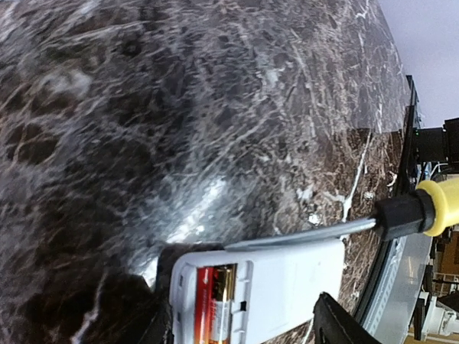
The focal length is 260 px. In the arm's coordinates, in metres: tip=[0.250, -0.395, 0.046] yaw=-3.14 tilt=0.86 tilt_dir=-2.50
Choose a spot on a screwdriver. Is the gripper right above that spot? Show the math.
Screwdriver: pixel (441, 205)
Spot straight below the gripper: (228, 301)
Error right in the picture ≈ 0.023 m
Error up in the picture ≈ 0.040 m
Picture right, in the arm's axes = (cos(yaw), sin(yaw)) = (cos(-3.14), sin(-3.14)) = (-1.000, -0.002)
Picture up, in the arm's axes = (-sin(yaw), cos(yaw)) = (0.002, -1.000)
Move = error right × picture right + error up × picture up = 0.023 × (-1.000, -0.002) + 0.040 × (0.002, -1.000) = (-0.023, -0.040) m
New position = tip + move = (0.250, -0.395) + (-0.023, -0.040) = (0.227, -0.435) m
Length of the move = √((-0.023)² + (-0.040)²) = 0.046 m
Lined up (within 0.02 m)? 0.046 ≥ 0.02, so no
